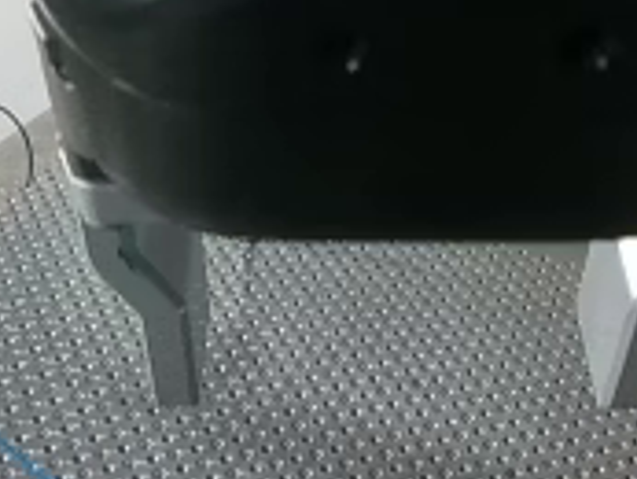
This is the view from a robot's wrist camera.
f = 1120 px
What's the depth of the point at (x=509, y=300) in this frame in cm? Digits only. Answer: 87.4
How far away does the point at (x=487, y=344) sit from the point where this was shot in cm? Digits only. Answer: 82.1
What is the Euclidean distance between the point at (x=277, y=443) and the point at (x=115, y=370) in cm? Digits only. Answer: 12.7
What's the depth of the point at (x=329, y=303) in this frame in cm? Digits only. Answer: 84.6
